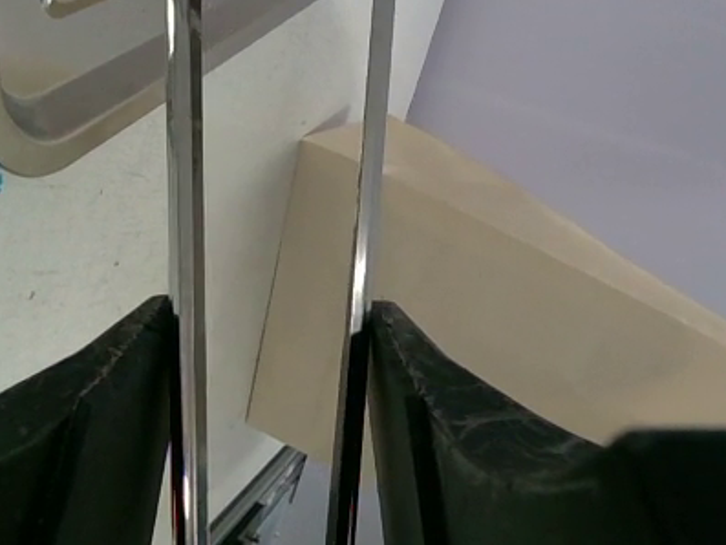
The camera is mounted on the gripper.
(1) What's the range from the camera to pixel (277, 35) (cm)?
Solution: 37.3cm
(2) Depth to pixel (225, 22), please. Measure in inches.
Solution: 11.9in
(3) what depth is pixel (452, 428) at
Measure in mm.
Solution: 82mm
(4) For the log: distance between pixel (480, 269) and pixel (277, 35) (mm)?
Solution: 180mm
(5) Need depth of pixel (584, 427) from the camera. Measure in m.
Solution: 0.419m
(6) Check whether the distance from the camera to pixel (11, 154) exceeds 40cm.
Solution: No
